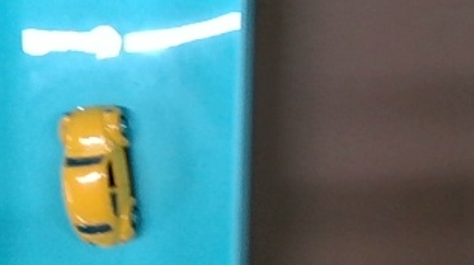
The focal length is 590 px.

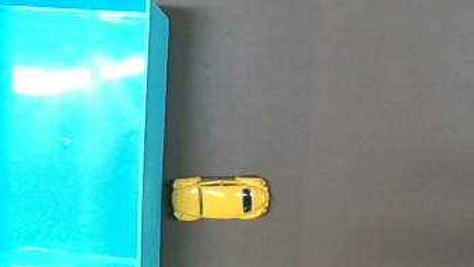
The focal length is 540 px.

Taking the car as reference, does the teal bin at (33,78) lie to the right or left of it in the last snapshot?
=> left
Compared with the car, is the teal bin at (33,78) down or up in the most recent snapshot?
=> up
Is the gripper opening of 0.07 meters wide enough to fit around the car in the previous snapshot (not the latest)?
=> yes
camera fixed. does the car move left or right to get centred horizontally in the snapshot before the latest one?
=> right
